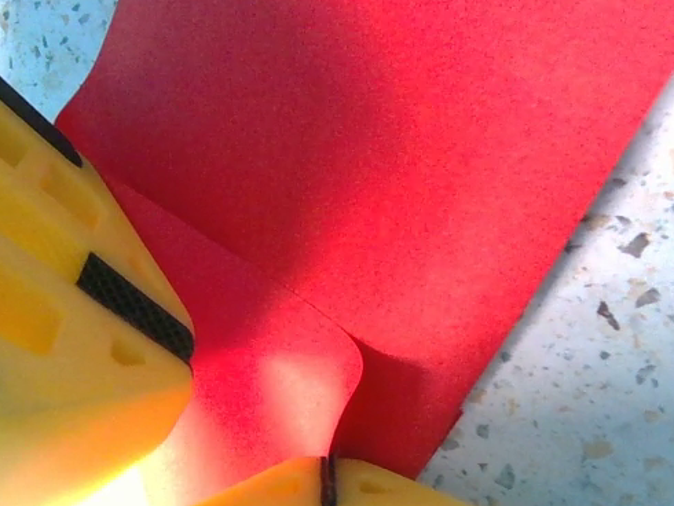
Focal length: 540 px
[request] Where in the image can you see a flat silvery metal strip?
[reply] not in this picture
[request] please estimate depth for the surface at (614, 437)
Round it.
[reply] about 7cm
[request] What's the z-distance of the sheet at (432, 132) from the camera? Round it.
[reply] about 8cm
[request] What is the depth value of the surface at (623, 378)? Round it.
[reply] about 7cm
